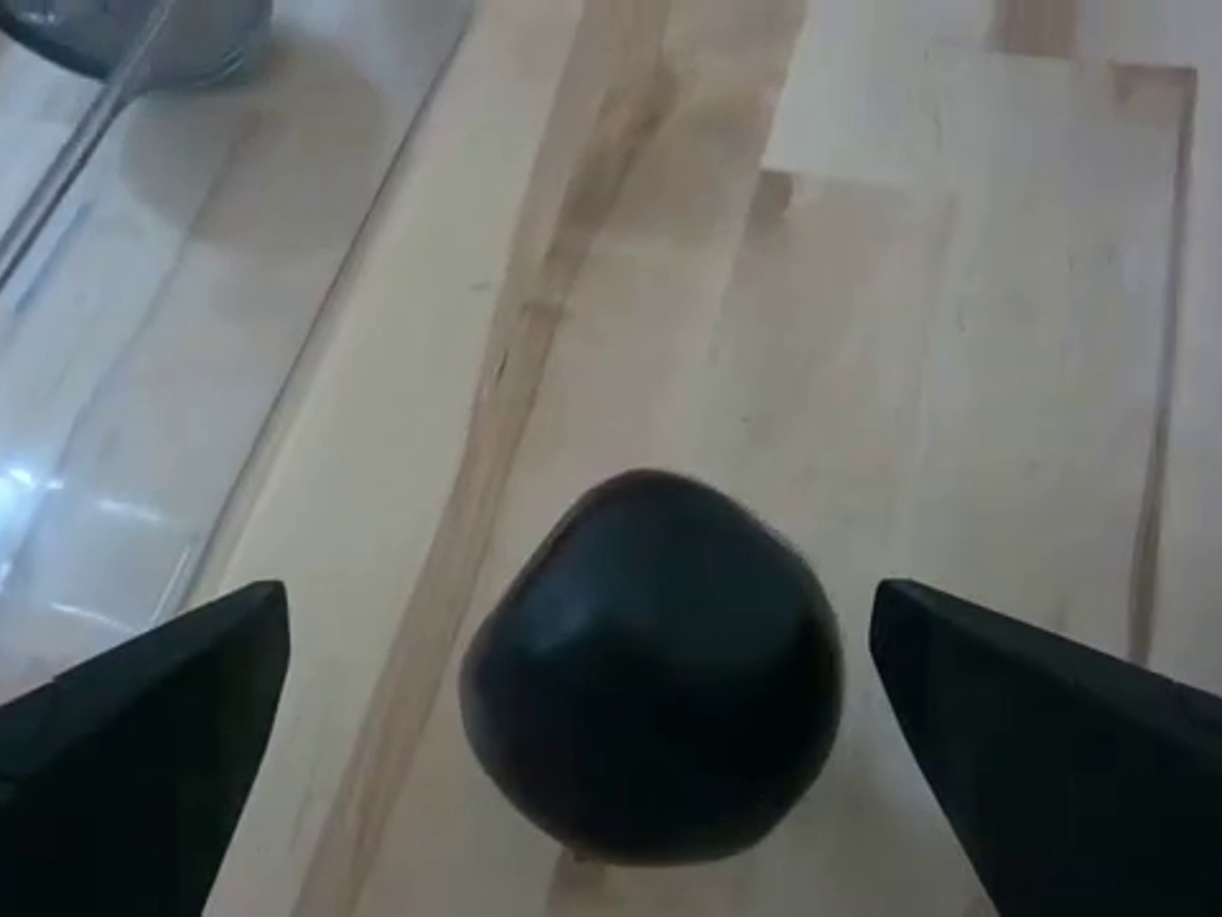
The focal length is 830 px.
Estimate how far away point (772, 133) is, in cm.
19.9
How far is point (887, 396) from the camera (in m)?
0.168
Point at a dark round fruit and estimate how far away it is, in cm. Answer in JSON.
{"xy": [653, 673], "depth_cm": 10.4}
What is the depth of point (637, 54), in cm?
21.7
